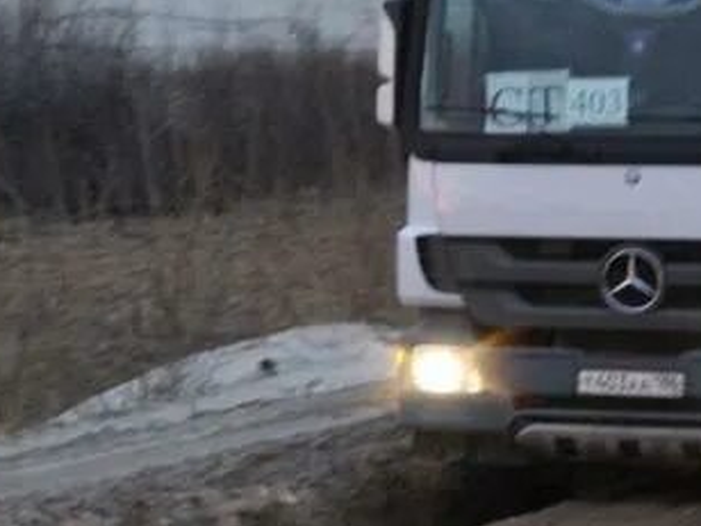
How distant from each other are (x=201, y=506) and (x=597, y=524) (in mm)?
1765

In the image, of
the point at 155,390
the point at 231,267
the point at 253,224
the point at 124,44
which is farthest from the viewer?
the point at 124,44

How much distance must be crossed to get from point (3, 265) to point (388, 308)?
6.10 meters

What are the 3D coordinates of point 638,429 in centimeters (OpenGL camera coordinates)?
(124, -72, -1090)

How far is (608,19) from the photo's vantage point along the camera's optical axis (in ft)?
36.3

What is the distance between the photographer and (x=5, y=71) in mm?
33981

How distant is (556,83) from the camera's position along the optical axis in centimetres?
1101

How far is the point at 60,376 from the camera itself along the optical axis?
1905 cm

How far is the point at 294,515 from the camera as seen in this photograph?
1169cm

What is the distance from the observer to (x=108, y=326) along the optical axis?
2169 centimetres

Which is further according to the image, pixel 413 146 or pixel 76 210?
pixel 76 210

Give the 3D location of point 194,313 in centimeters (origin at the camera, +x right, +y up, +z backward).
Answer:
(-136, -44, -2219)

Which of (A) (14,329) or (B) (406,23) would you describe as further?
(A) (14,329)

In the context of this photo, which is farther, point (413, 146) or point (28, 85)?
point (28, 85)

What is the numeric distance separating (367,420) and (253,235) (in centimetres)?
1396

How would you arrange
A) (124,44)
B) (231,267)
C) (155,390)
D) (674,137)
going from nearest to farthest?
(674,137) < (155,390) < (231,267) < (124,44)

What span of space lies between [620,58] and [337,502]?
102 inches

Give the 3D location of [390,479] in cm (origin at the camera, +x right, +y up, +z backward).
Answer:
(20, -106, -1247)

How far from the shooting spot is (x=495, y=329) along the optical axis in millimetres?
11166

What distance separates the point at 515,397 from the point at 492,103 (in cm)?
129

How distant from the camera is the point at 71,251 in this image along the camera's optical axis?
2848cm

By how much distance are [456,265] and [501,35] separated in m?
1.04

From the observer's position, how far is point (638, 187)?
1076cm
